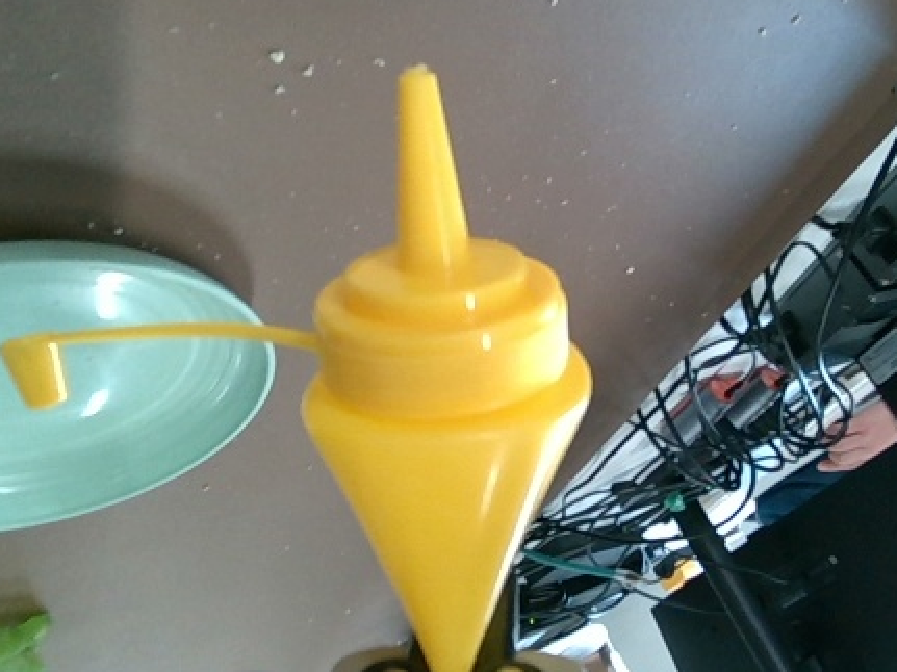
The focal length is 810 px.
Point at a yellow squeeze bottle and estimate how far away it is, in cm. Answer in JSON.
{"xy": [448, 394], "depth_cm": 12.5}
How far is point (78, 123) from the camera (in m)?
0.264
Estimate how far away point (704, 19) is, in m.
0.361
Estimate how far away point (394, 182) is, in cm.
35.7
